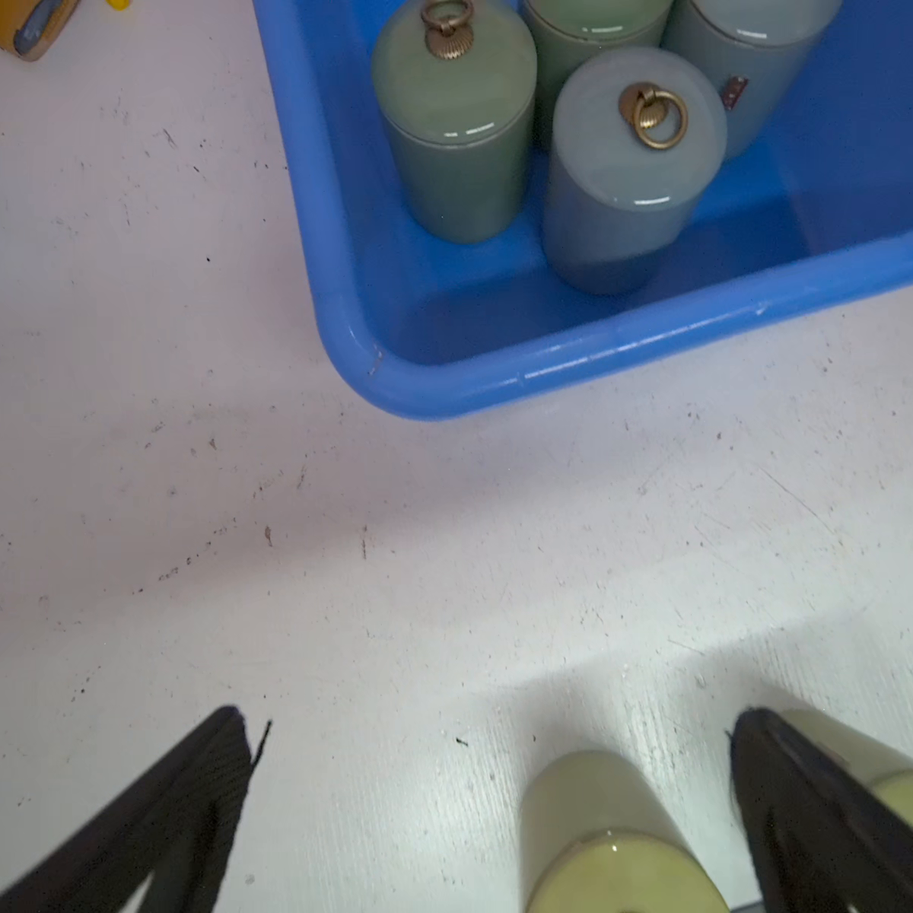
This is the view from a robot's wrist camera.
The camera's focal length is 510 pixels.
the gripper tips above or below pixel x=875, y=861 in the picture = above
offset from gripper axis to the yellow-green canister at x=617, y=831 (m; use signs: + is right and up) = (0.049, -0.121)
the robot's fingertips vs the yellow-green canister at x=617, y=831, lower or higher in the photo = higher
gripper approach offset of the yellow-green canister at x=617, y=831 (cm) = 5.0
